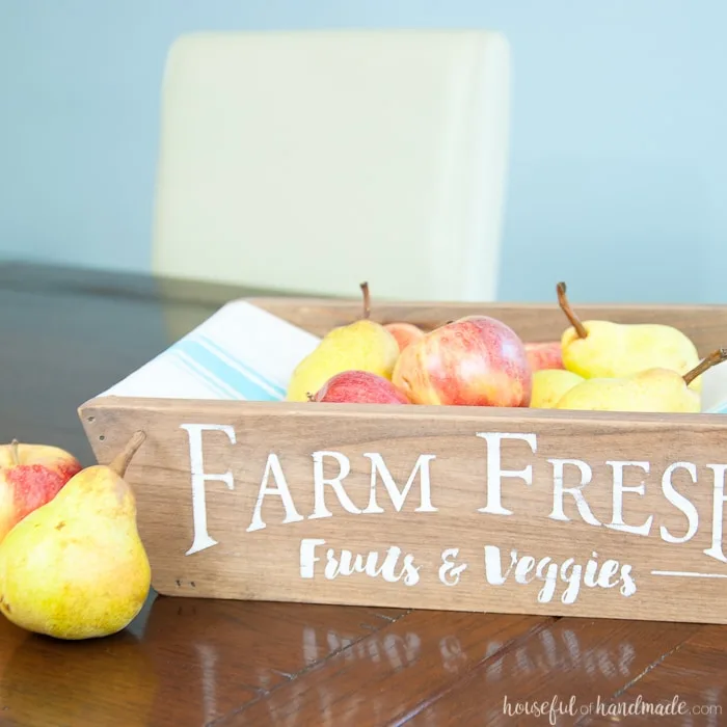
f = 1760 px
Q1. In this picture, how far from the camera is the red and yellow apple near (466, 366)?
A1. around 106.9 cm

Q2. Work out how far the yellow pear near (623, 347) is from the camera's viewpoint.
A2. around 113.6 cm

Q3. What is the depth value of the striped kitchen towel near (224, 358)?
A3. around 113.4 cm

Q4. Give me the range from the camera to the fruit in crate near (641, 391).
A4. around 102.3 cm

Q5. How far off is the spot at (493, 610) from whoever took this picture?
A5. around 98.7 cm

